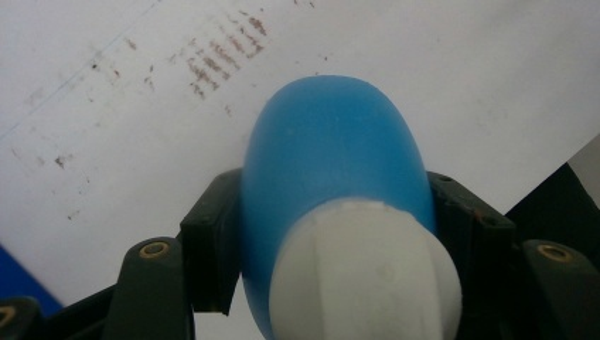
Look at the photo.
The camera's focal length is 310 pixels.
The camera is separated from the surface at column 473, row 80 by 23.9 centimetres.
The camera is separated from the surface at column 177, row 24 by 22.8 centimetres.
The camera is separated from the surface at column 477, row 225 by 7.2 centimetres.
